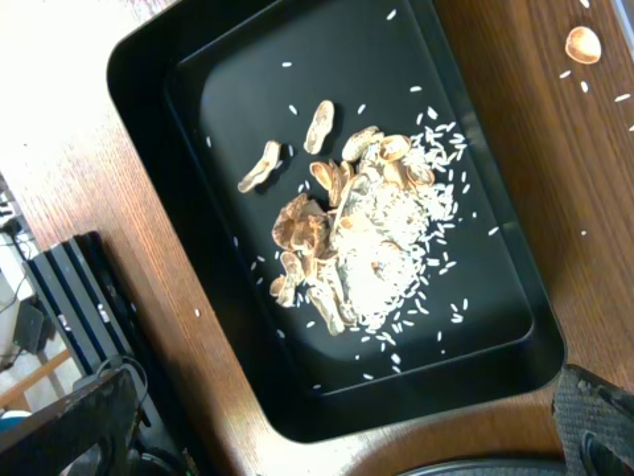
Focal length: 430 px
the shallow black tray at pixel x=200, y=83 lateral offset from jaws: 9.7 centimeters to the left
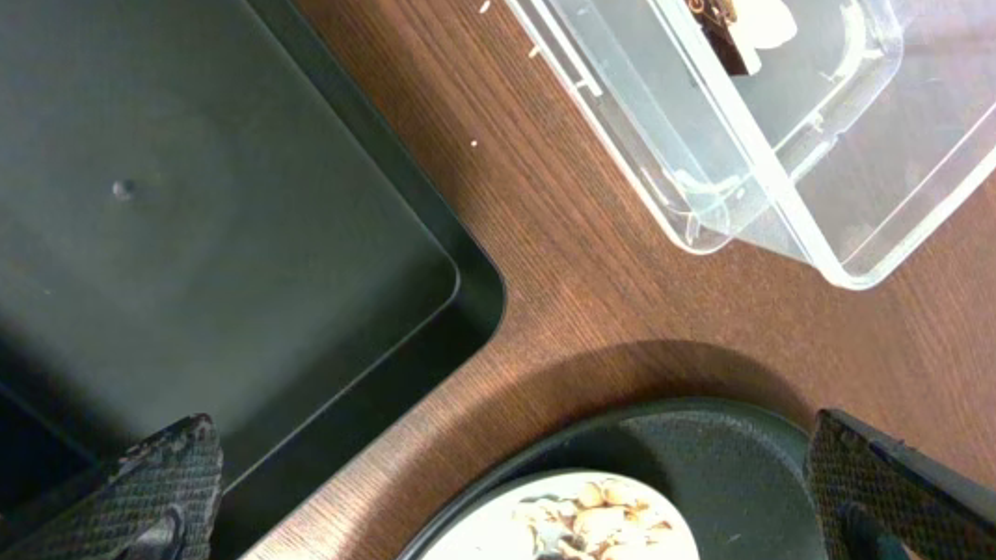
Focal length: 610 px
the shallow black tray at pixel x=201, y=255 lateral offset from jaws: 13.1 centimeters to the left
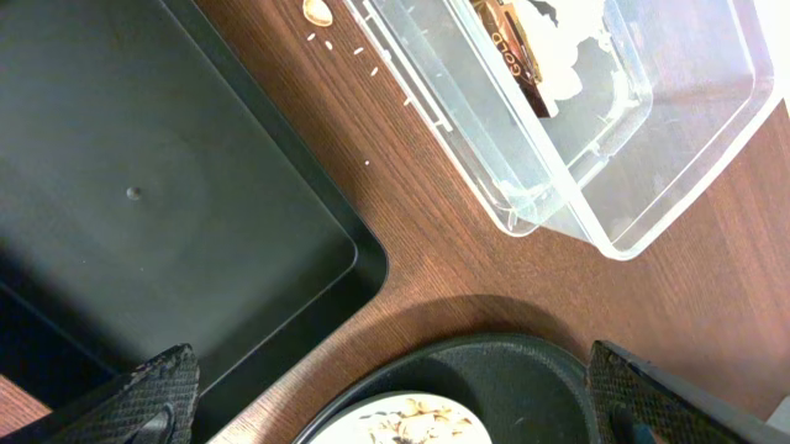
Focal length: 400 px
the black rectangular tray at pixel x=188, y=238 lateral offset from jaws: 12.9 centimeters to the left
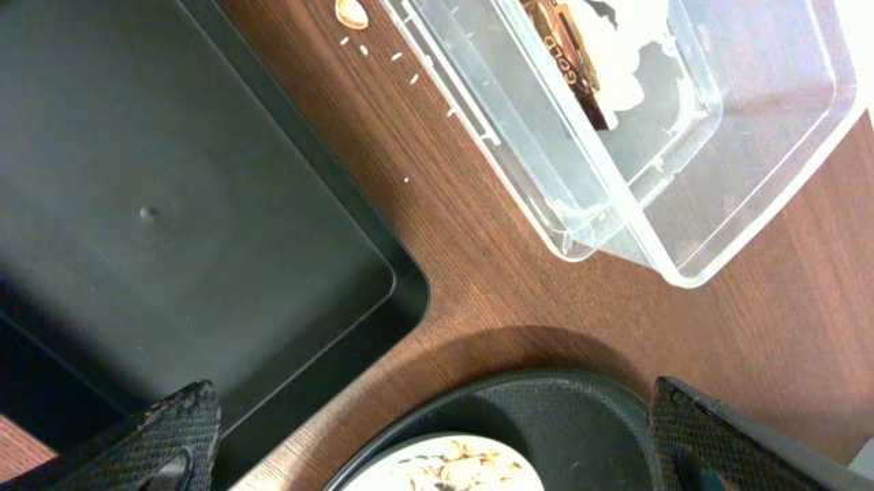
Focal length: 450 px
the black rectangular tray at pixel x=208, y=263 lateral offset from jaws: 12.9 centimeters to the left
